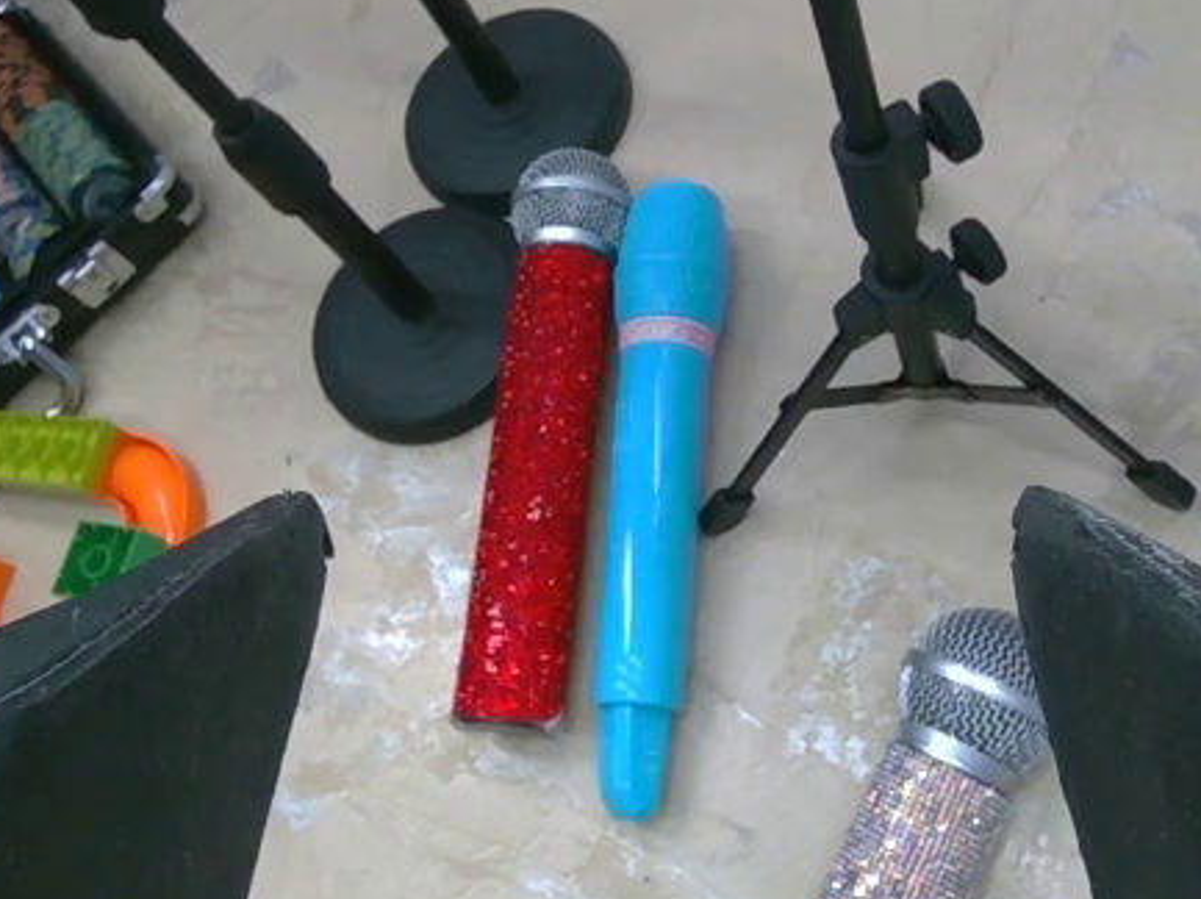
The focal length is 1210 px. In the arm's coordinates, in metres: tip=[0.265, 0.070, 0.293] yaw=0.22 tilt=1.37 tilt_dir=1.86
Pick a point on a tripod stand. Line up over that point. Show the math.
Tripod stand: at (886, 245)
Spot straight below the gripper: (916, 882)
Offset right in the image ≈ 0.020 m, ignoring height (the point only appears left of the landing spot because of the viewpoint)
Offset up in the image ≈ 0.150 m
Image right, in the arm's axes = (cos(yaw), sin(yaw)) = (cos(0.22), sin(0.22)) = (0.976, 0.218)
Image up, in the arm's axes = (-sin(yaw), cos(yaw)) = (-0.218, 0.976)
Move = offset right × image right + offset up × image up = 0.020 × (0.976, 0.218) + 0.150 × (-0.218, 0.976) = (-0.013, 0.151) m
Target = tip + move = (0.265, 0.070) + (-0.013, 0.151) = (0.252, 0.221) m
Length of the move = √((-0.013)² + 0.151²) = 0.152 m
Lined up to begin with (within 0.02 m)? 0.152 ≥ 0.02, so no
